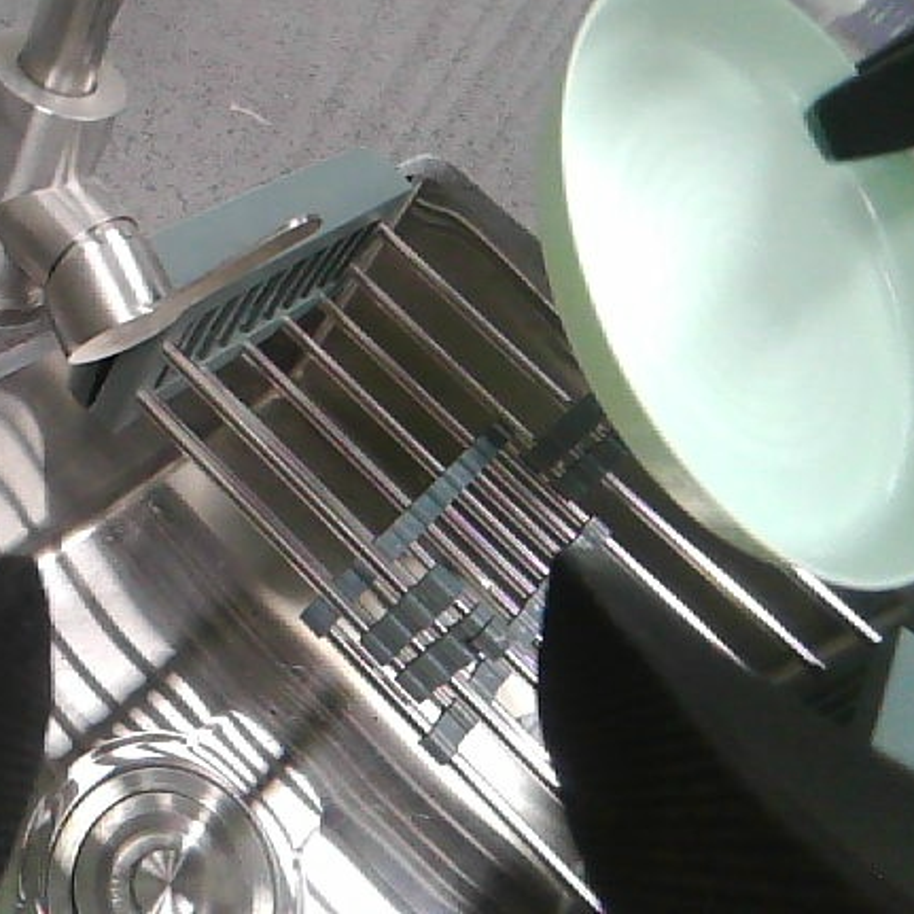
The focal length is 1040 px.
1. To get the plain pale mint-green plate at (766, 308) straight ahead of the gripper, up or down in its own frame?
down
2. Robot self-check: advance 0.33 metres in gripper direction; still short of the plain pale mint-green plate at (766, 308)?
no
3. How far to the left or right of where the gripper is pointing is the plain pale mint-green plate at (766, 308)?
6.2 inches to the right
